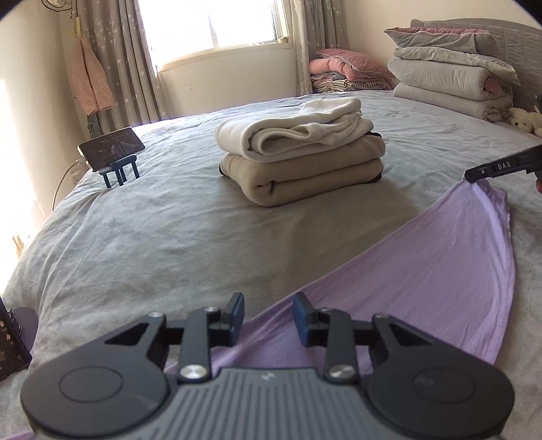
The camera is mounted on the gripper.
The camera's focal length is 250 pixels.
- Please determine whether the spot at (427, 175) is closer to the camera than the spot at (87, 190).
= yes
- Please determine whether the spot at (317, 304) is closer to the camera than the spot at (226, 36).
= yes
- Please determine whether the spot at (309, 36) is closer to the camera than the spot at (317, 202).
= no
